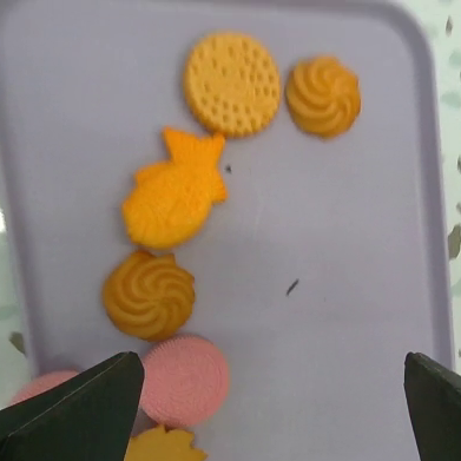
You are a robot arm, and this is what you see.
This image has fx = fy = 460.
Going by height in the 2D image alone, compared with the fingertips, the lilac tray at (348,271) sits higher.
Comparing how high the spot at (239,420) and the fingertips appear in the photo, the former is lower.
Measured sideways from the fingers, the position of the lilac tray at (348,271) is 1.5 inches right.
